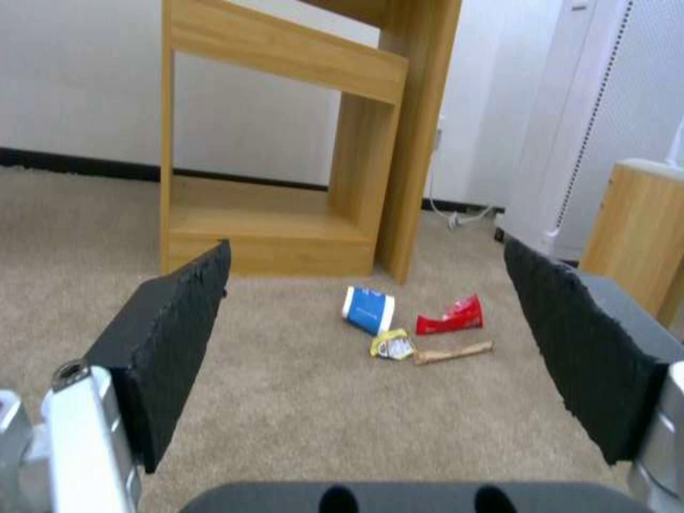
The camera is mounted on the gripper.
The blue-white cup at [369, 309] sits 0.85 metres from the camera.
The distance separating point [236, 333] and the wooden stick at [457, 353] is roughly 0.56 metres.
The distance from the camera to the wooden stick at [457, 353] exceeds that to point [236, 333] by 0.13 metres.
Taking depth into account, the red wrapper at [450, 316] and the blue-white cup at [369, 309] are 0.28 metres apart.
